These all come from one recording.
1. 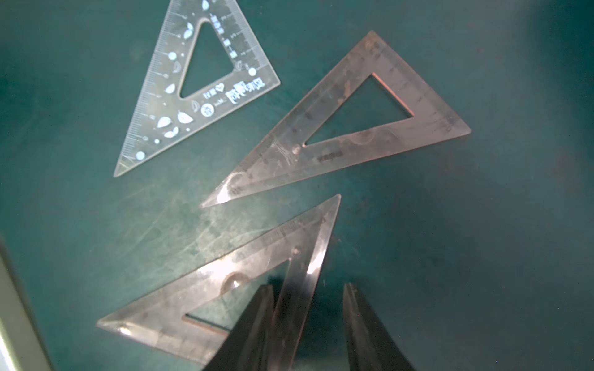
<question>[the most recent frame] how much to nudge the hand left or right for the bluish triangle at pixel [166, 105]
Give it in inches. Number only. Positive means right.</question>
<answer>-2.8</answer>
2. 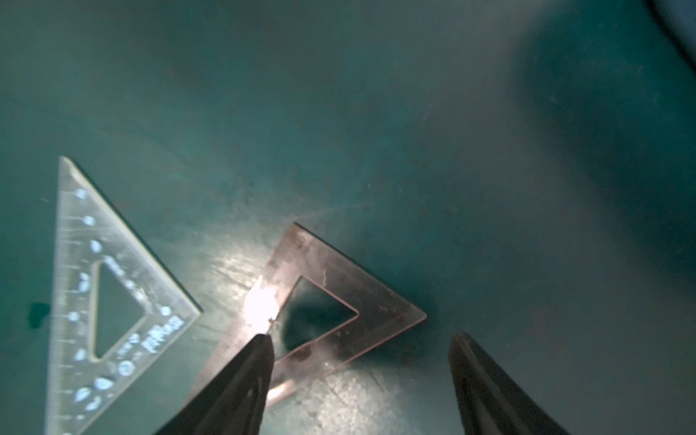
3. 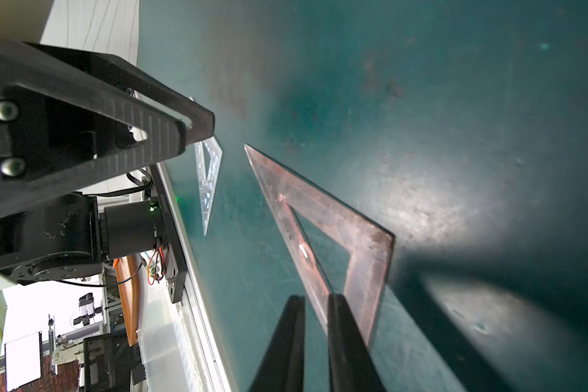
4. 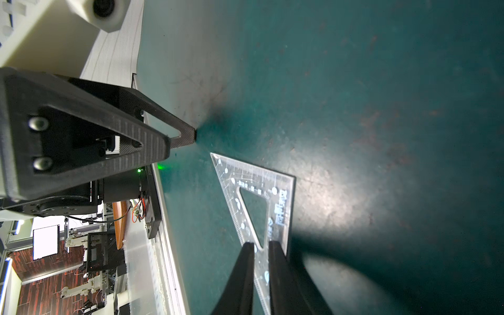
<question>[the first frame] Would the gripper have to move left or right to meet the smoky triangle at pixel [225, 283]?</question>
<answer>left</answer>
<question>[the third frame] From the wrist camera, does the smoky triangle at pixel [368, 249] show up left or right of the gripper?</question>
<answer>right</answer>
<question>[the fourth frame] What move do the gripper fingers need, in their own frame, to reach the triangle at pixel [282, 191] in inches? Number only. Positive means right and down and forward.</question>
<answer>(0.6, -1.1, 0.7)</answer>
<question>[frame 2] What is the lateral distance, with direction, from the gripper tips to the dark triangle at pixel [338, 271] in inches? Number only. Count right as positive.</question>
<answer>-0.3</answer>
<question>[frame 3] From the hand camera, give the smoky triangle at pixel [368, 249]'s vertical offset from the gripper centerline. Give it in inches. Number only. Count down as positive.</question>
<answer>-0.2</answer>
